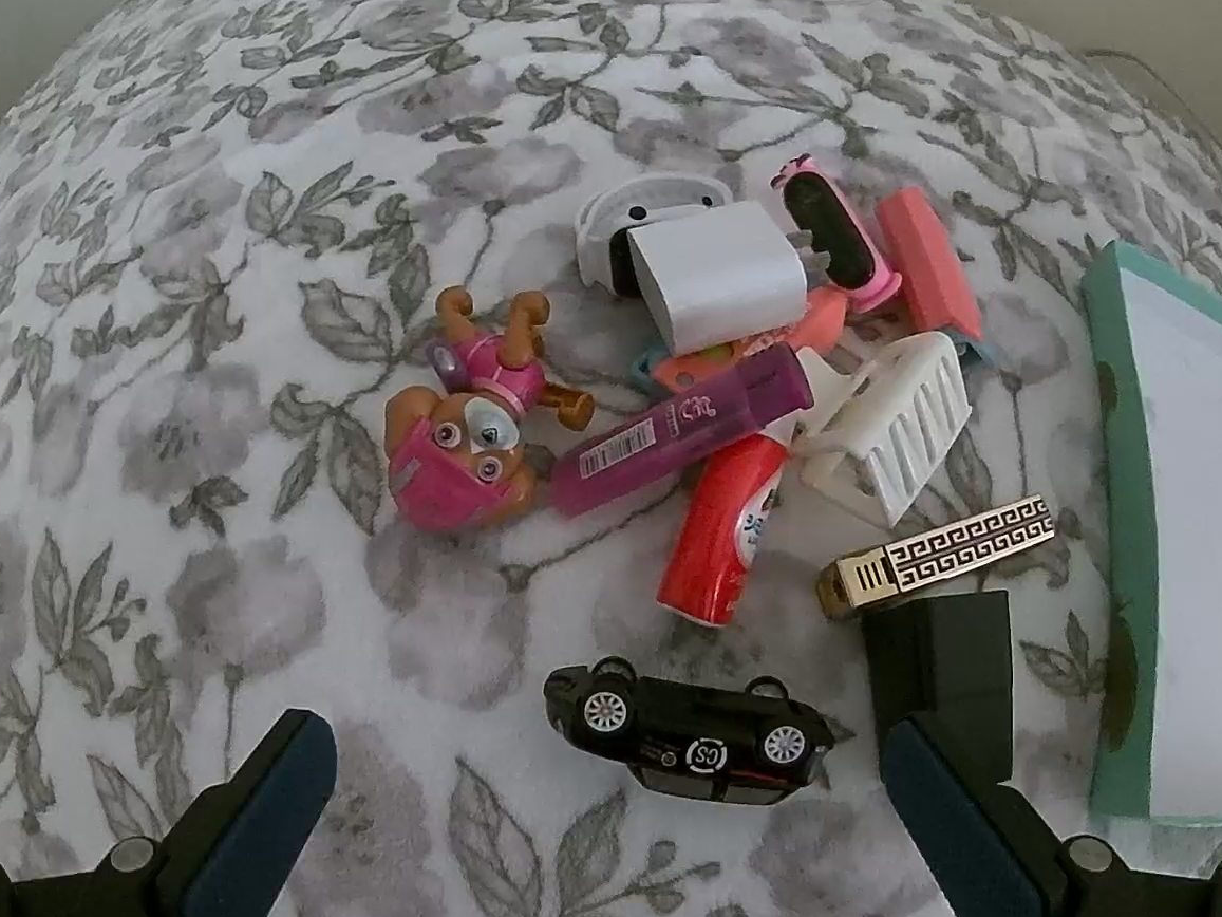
**Question:** Which has the larger distance to the camera, the flowered bedspread at [95, 526] or the white charger block at [724, 274]?
**Answer:** the flowered bedspread

**Question:** the purple tube at [765, 384] how wide
Give it in centimeters.
**Answer:** 1.8cm

**Question:** In this picture, how far from the camera is the gold patterned bar at [876, 574], in centimeters?
**Answer:** 16.8cm

**Question:** Estimate how far from the lens the purple tube at [765, 384] is. Give it in centimeters.
**Answer:** 15.3cm

